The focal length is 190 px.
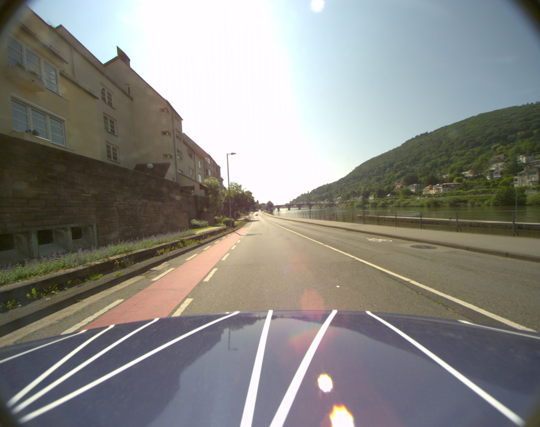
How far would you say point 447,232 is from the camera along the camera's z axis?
1042cm

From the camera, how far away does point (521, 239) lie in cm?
757

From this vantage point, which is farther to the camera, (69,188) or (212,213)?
(212,213)

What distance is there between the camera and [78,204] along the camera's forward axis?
7540mm

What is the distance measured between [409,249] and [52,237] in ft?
45.0

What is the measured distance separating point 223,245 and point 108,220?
5.43 m

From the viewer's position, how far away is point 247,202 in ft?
157

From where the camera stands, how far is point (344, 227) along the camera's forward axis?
1641cm

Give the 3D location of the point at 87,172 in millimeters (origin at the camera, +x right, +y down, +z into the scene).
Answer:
(-7723, -1796, 7979)

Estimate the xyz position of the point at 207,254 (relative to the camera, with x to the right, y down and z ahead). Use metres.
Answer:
(-2.68, 1.66, 8.01)

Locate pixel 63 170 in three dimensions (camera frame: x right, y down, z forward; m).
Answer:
(-7.77, -1.68, 7.12)

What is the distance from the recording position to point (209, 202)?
29.6 m

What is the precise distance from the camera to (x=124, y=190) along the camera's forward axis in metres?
10.0

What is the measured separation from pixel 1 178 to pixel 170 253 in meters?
4.96

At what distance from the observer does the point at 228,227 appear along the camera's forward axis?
1890 centimetres

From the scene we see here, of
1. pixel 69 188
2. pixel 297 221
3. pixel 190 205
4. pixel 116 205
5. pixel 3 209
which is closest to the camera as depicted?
pixel 3 209

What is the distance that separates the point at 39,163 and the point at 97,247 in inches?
146

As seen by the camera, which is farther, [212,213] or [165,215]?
[212,213]

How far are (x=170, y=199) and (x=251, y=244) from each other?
8.40m

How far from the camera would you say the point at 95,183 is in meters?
8.36

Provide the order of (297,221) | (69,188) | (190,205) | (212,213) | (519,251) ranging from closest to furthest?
(519,251), (69,188), (190,205), (212,213), (297,221)

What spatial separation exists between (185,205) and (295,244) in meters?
12.6

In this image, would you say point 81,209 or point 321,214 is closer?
point 81,209
